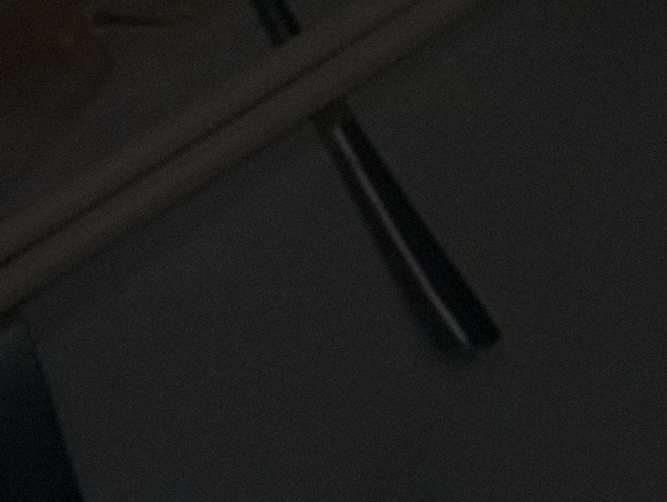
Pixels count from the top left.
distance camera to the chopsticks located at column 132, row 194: 19 centimeters
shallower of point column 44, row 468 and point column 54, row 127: point column 44, row 468
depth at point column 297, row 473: 16 centimeters
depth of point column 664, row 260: 21 centimeters
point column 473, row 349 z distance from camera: 19 centimeters
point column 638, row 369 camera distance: 19 centimeters
